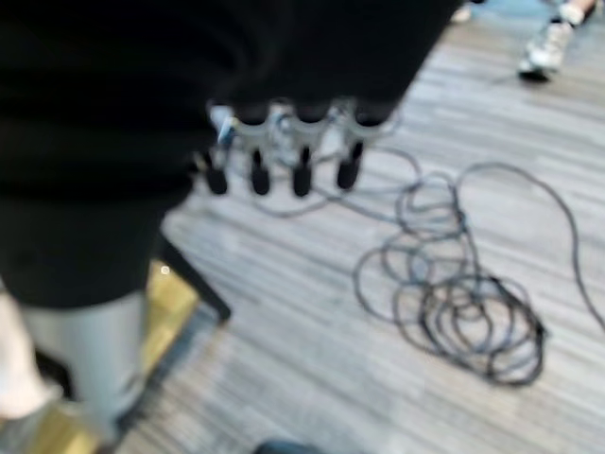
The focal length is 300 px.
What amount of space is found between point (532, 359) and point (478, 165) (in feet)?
1.57

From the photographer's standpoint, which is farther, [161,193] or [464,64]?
[464,64]

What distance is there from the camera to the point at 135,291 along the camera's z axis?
83mm

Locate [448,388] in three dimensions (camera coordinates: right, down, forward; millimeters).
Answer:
(280, 258, 525)

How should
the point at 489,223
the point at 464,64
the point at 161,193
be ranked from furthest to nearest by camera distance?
the point at 464,64 → the point at 489,223 → the point at 161,193

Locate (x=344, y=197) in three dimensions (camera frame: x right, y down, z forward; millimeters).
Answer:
(145, -115, 772)

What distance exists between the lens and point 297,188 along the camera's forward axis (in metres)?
0.17

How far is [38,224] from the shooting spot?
0.205 feet

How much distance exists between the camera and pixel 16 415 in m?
0.25

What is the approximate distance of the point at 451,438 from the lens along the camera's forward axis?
0.49 meters

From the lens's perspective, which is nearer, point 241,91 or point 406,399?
point 241,91

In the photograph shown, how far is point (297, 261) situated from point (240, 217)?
201 millimetres

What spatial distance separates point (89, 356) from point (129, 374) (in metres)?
0.02

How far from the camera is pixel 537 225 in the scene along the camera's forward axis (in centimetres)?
67.0

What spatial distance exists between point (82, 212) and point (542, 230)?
85.2cm

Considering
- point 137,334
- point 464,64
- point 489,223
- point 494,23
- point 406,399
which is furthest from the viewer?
point 494,23

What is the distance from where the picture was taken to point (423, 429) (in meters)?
0.50

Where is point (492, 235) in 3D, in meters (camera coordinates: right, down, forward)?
(0.456, -0.012, 0.669)

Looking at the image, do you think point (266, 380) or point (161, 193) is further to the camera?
point (266, 380)

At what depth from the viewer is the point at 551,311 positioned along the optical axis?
572mm

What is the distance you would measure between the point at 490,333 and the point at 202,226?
67.0 centimetres

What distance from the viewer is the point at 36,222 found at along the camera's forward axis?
6.2cm

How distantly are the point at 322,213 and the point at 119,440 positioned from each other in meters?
0.62
